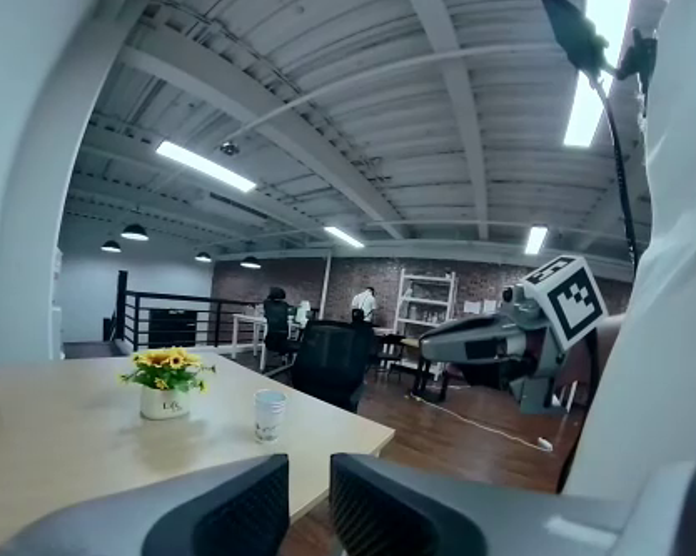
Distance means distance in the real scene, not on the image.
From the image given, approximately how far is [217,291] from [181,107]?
12.717 ft

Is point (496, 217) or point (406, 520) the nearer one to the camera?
point (406, 520)

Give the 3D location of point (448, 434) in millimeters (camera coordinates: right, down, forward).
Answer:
(1028, 1458, 2123)

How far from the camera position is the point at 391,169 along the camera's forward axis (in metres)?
2.988

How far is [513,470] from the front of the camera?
5.138 ft

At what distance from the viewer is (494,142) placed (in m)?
2.178

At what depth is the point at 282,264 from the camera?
17.438ft

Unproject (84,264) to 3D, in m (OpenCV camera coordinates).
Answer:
(-5.146, -0.535, 3.436)

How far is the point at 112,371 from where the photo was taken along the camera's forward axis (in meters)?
0.578

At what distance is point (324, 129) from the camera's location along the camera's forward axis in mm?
2428

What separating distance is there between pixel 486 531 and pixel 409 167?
322.3cm

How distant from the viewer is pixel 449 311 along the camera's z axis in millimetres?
4254

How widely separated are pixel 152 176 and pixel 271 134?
8.624 feet

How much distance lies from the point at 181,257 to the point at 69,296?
252.0cm

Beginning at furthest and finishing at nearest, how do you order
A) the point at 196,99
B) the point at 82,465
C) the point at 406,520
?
1. the point at 196,99
2. the point at 82,465
3. the point at 406,520

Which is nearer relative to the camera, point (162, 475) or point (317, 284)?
point (162, 475)

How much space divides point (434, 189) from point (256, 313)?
301.6 cm

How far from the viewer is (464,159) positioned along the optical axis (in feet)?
8.323

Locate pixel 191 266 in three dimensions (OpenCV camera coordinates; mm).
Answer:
(-3450, -370, 4977)

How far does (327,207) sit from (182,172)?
2.248m

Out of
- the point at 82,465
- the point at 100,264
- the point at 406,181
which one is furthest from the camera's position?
the point at 100,264

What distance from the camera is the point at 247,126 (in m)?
1.907

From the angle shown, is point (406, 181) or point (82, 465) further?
point (406, 181)
